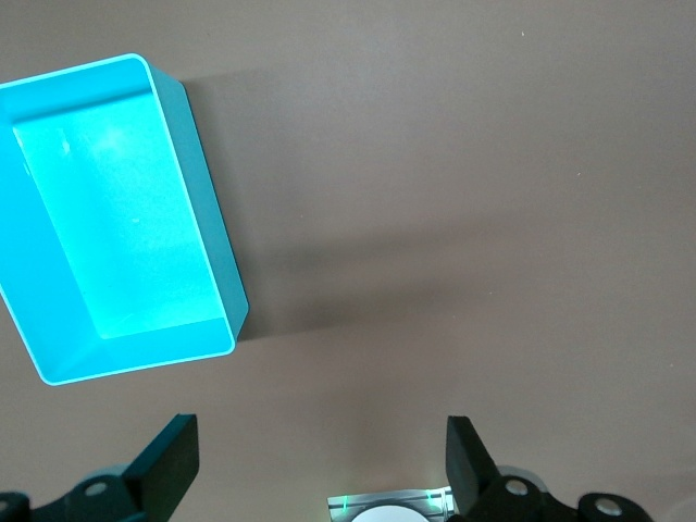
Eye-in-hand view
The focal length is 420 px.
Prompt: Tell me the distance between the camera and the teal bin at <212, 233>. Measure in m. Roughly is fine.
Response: 0.49 m

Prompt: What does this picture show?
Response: An empty bright blue bin sits on a plain brownish-grey surface, with two black gripper fingers at the bottom and a shiny object with a white round part partly in view between them.

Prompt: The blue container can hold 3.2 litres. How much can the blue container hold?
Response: It can hold 3.2 litres.

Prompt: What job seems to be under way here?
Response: Possibly picking up or placing objects

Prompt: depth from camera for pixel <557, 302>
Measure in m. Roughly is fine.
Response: 0.56 m

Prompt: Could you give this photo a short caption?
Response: Empty bin near a gripper

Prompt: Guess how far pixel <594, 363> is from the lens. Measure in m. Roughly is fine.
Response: 0.59 m

